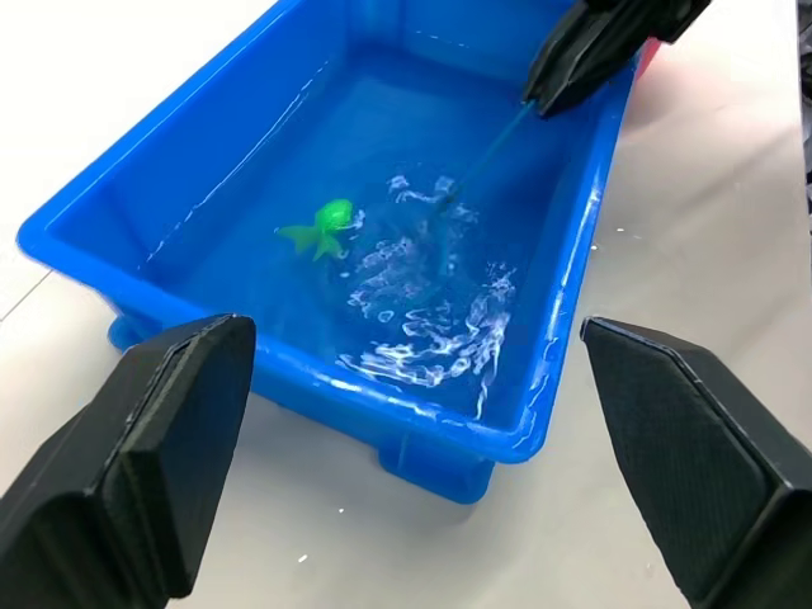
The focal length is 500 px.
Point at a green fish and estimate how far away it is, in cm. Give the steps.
Location: (334, 218)
Edge pixels: (296, 249), (351, 220)
Span in pixels = √((351 - 296)² + (249 - 220)²) = 62 px
Actual span ≈ 3.1 cm
Distance from the camera = focal length × actual span / span in pixels = 500 × 3.1 / 62 = 25.0 cm
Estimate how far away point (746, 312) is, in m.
0.273
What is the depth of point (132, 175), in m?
0.198
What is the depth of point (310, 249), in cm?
24.5
